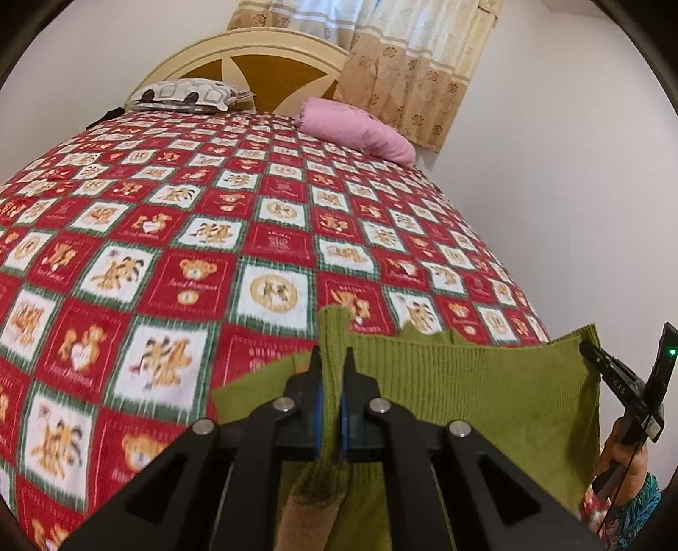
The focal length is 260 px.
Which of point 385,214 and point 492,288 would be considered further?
point 385,214

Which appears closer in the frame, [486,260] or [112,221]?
[112,221]

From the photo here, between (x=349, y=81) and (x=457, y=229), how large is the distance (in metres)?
1.09

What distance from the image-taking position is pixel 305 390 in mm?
87

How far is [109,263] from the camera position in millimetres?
211

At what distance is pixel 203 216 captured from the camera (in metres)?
0.33

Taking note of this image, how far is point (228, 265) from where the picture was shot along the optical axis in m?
0.27

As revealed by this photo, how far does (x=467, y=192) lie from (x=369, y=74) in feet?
3.63

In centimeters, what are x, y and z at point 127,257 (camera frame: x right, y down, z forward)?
(-23.0, -3.7, 22.7)

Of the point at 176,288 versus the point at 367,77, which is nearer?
the point at 176,288

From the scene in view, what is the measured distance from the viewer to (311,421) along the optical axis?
0.07 m

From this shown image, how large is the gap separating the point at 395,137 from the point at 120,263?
1.12 meters

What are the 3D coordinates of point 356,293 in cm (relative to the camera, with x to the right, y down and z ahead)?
(3.1, 0.3, 31.3)

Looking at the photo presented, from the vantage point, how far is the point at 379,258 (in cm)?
38.3

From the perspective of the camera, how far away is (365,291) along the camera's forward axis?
1.055 feet

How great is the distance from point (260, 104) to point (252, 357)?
4.825 feet

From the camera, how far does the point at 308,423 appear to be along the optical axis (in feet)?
0.24

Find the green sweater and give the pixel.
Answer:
(475, 394)

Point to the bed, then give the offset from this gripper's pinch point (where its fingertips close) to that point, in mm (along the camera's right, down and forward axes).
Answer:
(178,237), offset (-188, -99, 148)
